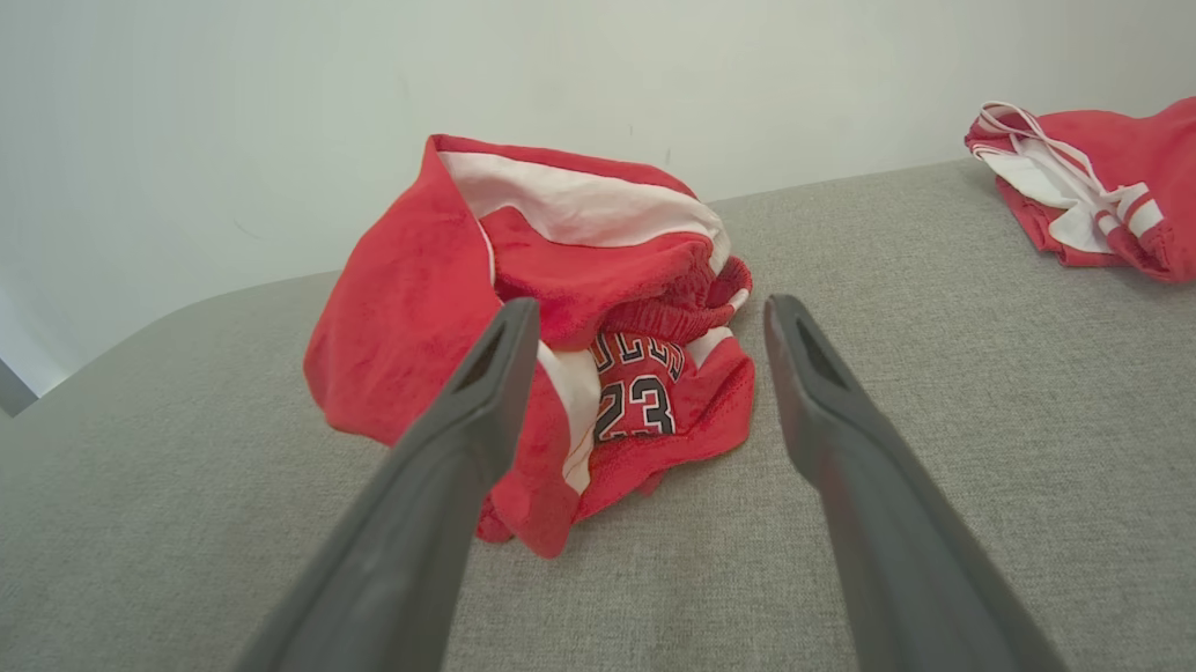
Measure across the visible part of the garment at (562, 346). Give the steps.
True span: about 15.0 cm
Endpoints: (379, 221), (718, 454)
Span in pixels = sqrt((718 - 379)^2 + (454 - 221)^2) = 411 px
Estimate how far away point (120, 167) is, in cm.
71.4
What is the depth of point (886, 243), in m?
0.324
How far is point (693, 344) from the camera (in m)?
0.246
